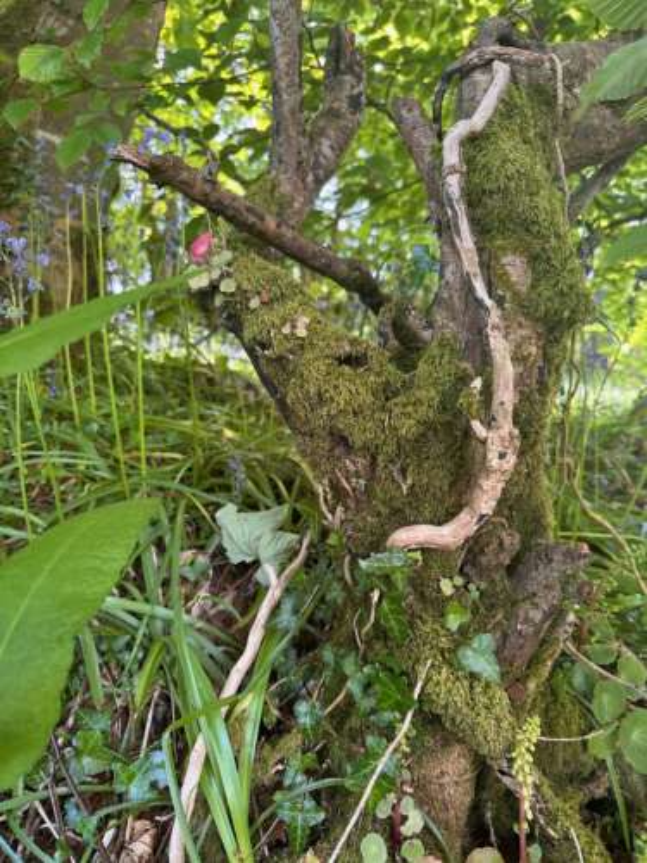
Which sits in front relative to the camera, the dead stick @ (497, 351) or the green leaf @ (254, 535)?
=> the dead stick
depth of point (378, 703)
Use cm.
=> around 94.2 centimetres
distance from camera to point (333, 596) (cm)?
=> around 105.5 centimetres
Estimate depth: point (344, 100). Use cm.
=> around 127.9 centimetres
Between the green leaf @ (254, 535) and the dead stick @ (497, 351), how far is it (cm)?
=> around 35.9 centimetres
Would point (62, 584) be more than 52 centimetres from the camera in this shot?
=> yes
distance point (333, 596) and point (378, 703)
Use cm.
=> around 14.2 centimetres
